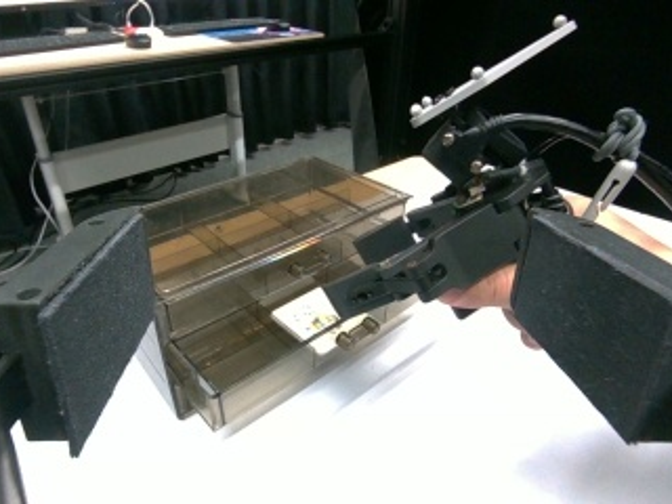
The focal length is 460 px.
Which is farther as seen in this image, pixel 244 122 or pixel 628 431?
pixel 244 122

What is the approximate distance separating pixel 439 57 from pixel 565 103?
49.1cm

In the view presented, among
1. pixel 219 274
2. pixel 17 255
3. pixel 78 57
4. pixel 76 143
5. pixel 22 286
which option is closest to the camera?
pixel 22 286

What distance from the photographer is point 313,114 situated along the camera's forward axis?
2923mm

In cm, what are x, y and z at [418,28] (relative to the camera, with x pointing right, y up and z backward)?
(26.5, 72.4, -149.5)

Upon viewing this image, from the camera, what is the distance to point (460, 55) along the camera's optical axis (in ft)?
4.472

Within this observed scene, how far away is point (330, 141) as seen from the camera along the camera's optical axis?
2.879 meters

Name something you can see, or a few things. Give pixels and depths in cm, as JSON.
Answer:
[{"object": "box", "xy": [257, 223], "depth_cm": 41.5}]

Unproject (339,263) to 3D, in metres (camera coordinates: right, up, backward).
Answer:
(0.002, -0.009, -0.363)

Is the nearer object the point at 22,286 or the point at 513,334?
the point at 22,286

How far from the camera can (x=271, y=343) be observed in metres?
0.341

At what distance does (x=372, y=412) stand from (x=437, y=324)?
117mm

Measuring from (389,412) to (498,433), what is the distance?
7.3 cm

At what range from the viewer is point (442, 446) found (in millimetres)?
306

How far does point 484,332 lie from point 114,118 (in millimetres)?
2056

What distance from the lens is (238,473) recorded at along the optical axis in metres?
0.283

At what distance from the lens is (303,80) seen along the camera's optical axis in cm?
276.0

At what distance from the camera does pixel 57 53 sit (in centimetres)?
118.5
